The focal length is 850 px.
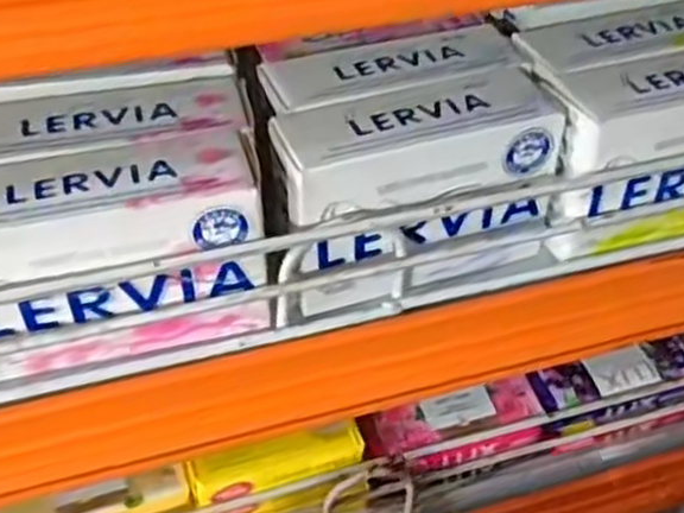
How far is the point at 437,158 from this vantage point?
0.275 metres

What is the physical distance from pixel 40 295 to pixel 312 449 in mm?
152

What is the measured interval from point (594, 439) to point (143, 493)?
0.713ft

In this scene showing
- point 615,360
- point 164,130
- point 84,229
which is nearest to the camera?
point 84,229

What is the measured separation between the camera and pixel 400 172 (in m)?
0.272

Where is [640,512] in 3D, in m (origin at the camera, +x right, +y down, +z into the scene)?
(0.179, 0.153, 0.504)

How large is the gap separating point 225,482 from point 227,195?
0.521 ft

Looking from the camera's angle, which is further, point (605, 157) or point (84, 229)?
point (605, 157)

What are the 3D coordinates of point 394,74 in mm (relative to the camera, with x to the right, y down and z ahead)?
(18, -63, 295)

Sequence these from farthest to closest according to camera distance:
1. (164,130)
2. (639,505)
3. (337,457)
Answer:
(639,505) > (337,457) > (164,130)

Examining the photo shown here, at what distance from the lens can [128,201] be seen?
0.245 meters

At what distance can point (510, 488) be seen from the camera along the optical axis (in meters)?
0.425

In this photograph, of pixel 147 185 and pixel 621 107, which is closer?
pixel 147 185

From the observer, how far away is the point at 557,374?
40.8cm

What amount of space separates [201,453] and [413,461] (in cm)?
9.5

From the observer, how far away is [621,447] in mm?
439

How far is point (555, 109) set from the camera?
0.283 meters

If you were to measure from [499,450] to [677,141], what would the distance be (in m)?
0.169

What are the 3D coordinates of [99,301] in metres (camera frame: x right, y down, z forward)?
(-0.074, 0.014, 0.262)

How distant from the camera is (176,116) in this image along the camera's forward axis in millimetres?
275

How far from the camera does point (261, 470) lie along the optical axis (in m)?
0.362

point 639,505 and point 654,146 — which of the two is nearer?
point 654,146

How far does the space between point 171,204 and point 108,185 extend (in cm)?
1.9
